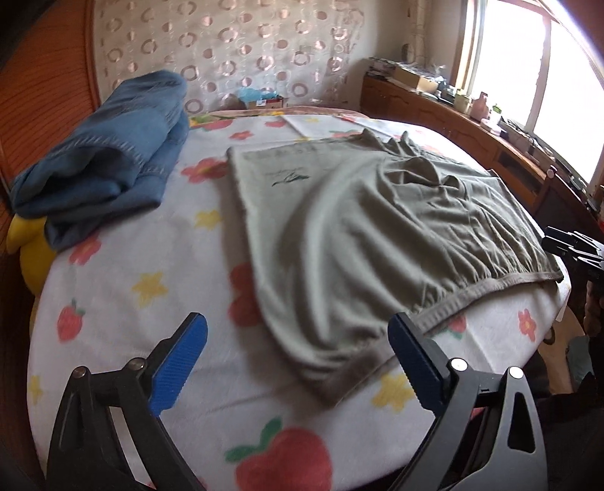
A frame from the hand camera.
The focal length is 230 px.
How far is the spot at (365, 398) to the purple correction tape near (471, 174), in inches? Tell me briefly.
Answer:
This image doesn't seem to have a purple correction tape in it.
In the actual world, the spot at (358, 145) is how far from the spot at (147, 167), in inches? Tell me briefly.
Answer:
Somewhere around 10.4in.
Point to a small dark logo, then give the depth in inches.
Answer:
(291, 177), 8.9in
